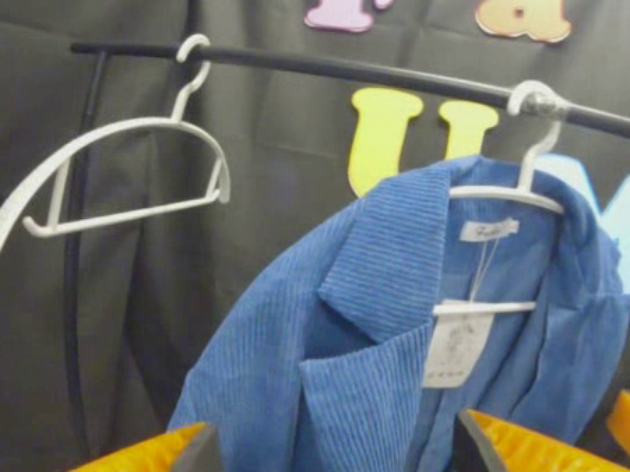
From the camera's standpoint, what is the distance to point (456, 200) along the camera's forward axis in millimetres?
293

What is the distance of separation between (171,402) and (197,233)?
549 millimetres

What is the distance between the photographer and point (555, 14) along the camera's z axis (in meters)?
0.87

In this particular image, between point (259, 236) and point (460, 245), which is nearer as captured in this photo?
point (460, 245)

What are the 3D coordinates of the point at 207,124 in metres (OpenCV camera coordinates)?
(-0.259, -0.297, 1.008)

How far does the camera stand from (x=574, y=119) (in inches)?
11.49

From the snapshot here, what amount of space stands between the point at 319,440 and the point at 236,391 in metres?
0.06

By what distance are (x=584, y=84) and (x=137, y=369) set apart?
57.01 inches

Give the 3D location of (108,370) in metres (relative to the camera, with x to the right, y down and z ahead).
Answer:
(-0.549, 0.419, 1.051)

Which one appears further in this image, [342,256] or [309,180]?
[309,180]

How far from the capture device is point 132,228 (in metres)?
1.06

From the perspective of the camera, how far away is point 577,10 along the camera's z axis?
84.8 centimetres

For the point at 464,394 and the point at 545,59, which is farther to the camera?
the point at 545,59

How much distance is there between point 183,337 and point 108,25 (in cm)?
87.3

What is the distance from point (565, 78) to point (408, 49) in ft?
1.31

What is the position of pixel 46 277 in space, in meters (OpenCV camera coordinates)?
(-0.611, 0.120, 0.882)

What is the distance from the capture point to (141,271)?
1069 mm

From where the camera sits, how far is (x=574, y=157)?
0.88 meters

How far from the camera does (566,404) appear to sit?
367 mm

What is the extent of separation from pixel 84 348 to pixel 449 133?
3.536 feet

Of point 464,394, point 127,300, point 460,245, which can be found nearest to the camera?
point 460,245

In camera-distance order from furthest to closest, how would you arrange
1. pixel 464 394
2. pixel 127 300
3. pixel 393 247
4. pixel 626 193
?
pixel 127 300 > pixel 626 193 > pixel 464 394 > pixel 393 247

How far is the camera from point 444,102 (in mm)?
968
